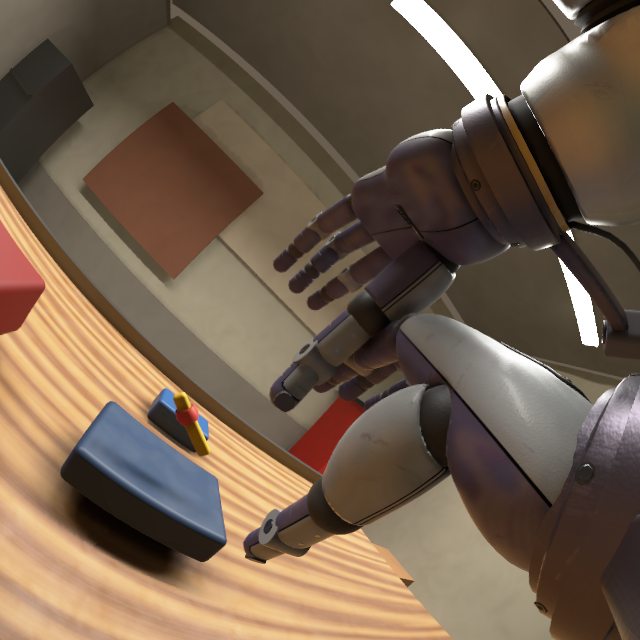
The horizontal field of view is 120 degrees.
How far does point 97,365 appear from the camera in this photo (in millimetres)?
457

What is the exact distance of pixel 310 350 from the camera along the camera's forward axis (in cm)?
15.3

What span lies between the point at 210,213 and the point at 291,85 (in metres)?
1.655

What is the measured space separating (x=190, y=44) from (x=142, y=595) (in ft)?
16.533

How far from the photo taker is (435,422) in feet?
0.238

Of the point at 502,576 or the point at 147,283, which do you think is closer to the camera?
the point at 502,576

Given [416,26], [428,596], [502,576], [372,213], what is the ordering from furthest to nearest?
1. [428,596]
2. [502,576]
3. [416,26]
4. [372,213]

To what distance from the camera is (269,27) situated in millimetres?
1889

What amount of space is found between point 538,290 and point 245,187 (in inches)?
128.43

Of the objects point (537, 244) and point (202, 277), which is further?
point (202, 277)

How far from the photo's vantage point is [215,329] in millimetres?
3373

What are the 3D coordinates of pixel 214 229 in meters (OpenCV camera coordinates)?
(-1.155, -0.991, 3.101)

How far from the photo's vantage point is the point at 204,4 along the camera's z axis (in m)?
1.875

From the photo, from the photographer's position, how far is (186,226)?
117.57 inches

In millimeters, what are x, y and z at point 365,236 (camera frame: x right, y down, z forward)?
(33, -61, 215)

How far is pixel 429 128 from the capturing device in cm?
195.4

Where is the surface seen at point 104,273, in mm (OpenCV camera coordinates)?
(-2416, -521, 2796)

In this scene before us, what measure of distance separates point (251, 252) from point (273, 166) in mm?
1101

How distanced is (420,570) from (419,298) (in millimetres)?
3613

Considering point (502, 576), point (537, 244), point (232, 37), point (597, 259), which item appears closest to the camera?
point (537, 244)

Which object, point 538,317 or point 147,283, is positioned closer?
point 538,317

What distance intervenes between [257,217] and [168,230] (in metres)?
1.030

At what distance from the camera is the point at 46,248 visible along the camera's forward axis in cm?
56.9
